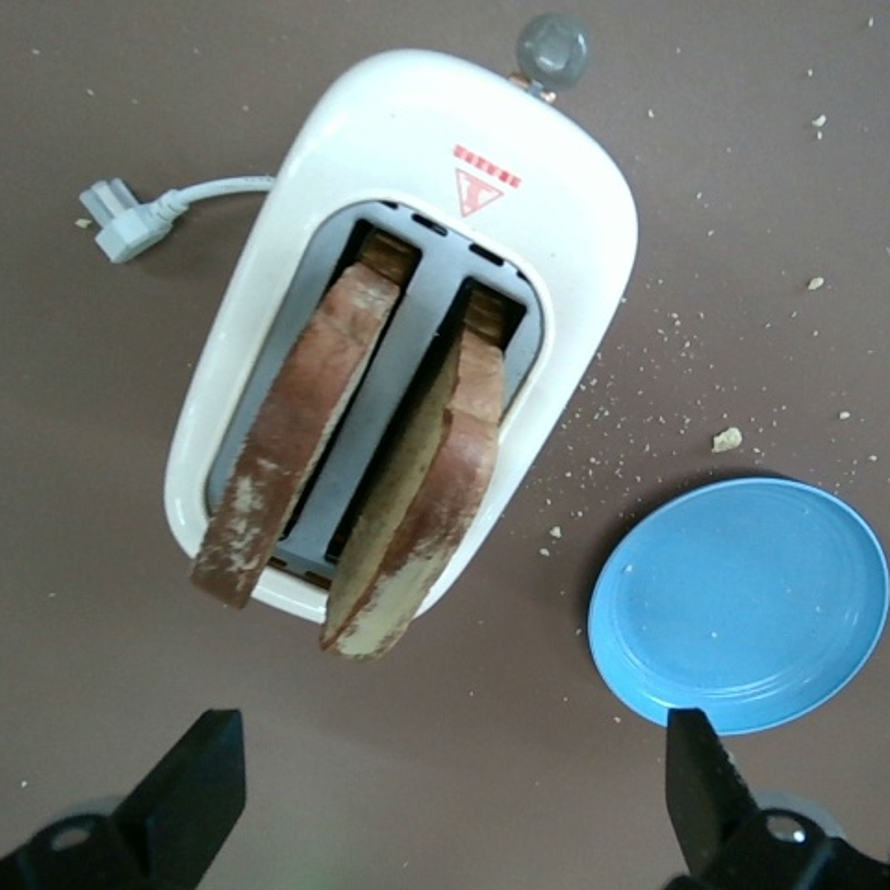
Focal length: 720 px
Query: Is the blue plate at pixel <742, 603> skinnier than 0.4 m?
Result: yes
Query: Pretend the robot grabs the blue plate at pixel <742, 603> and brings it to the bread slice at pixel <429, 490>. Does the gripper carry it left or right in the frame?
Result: left
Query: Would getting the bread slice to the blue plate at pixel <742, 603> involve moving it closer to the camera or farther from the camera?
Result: farther
